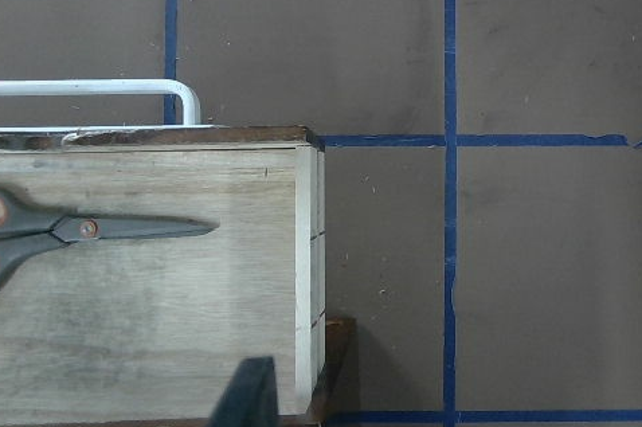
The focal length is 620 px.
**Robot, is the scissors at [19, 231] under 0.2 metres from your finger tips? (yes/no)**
No.

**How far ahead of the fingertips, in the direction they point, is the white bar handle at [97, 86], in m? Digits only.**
0.238

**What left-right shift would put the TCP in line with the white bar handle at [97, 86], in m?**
left 0.214

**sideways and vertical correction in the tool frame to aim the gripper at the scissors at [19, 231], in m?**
left 0.276, down 0.027

